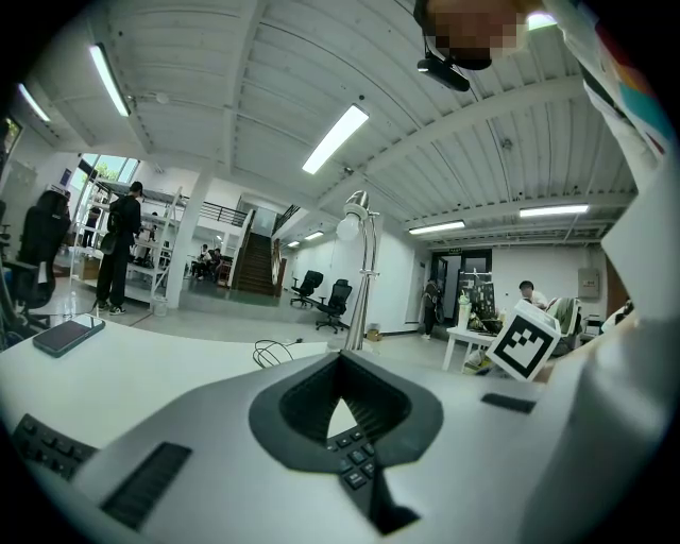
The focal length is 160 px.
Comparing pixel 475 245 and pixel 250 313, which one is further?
pixel 475 245

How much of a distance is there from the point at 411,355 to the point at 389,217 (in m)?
3.206

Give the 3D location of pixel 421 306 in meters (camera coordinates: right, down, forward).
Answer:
(2.670, 1.120, 4.897)

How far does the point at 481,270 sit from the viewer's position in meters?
3.914

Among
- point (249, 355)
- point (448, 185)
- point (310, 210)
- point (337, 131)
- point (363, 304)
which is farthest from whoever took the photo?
point (310, 210)

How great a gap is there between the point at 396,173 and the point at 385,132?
33.14 inches

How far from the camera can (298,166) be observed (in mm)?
2569

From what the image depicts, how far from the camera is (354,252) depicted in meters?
4.310

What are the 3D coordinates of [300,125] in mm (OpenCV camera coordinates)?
(-543, -2000, 1697)

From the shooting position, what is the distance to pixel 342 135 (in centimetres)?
140.4

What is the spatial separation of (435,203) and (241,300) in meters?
4.747

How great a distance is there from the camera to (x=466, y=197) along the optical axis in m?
2.408

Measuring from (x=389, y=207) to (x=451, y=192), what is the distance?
1.394 metres

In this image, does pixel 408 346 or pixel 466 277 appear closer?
pixel 408 346

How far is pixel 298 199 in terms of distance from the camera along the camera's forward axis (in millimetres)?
3507

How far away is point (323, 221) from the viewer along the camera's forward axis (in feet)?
15.499

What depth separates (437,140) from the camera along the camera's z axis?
153.5cm
